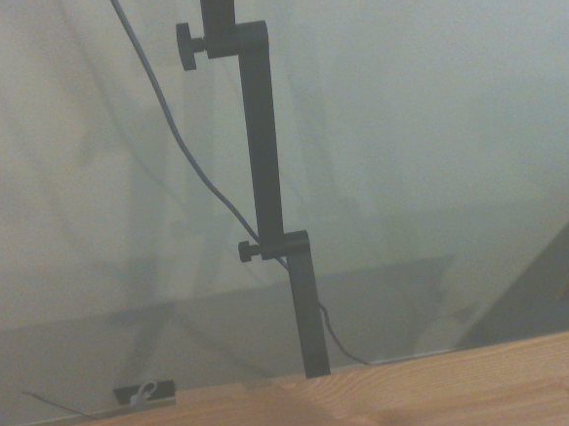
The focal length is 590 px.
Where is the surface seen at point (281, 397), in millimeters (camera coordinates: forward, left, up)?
(540, 3, -169)

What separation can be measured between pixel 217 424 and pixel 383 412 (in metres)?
0.148

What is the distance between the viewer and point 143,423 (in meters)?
0.525

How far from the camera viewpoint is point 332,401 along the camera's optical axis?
0.538m

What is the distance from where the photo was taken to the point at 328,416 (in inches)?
20.80

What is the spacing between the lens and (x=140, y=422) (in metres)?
0.526

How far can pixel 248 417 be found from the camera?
1.733ft

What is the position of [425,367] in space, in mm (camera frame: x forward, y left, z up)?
(561, -133, -146)

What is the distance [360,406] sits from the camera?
53.5 cm

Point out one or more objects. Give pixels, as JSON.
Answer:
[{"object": "pale wall", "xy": [440, 124]}]

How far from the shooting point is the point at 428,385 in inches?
21.59

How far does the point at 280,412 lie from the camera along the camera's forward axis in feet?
1.741
